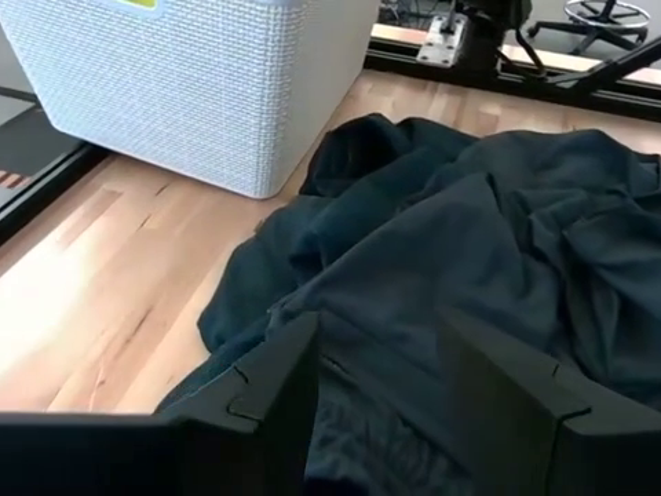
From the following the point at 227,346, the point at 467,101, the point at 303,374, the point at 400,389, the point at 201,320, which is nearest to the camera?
the point at 303,374

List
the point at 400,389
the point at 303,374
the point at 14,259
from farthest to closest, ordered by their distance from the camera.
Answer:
the point at 14,259 → the point at 400,389 → the point at 303,374

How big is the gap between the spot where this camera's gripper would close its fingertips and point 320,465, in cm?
10.1

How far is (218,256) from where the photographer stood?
1.331ft

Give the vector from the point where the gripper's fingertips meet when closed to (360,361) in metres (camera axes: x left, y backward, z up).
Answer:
(-0.004, -0.120, -0.038)

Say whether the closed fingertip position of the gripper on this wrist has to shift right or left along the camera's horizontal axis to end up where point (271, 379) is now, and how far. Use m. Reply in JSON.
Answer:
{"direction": "left", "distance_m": 0.020}

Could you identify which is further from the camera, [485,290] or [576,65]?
[576,65]

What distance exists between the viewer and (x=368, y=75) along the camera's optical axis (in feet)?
2.265

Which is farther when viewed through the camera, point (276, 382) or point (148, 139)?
point (148, 139)

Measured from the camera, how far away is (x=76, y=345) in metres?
0.335

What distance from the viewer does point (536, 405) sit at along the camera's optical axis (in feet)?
0.202

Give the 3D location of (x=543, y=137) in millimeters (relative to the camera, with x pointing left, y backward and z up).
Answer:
(-174, -363, 91)

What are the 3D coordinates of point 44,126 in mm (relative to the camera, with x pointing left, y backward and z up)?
(1346, -2097, 574)

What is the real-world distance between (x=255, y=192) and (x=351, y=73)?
263 millimetres

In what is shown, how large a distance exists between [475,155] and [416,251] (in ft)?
0.403

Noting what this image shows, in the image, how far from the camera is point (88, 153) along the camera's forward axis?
487 millimetres

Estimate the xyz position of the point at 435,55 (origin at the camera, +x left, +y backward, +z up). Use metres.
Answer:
(-0.160, -0.677, 0.292)

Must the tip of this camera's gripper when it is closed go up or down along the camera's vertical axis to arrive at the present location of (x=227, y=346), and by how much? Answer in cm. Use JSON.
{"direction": "down", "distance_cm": 3.9}

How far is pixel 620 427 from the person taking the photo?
54 mm

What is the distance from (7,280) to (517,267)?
403 mm

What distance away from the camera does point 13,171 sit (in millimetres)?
1845

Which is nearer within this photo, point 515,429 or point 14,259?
point 515,429

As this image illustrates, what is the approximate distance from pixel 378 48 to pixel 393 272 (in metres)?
0.554

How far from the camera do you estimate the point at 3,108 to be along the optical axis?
7.230ft

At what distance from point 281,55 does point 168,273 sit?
20.4 centimetres

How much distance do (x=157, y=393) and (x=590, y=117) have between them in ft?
2.109

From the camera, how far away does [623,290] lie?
25.3 cm
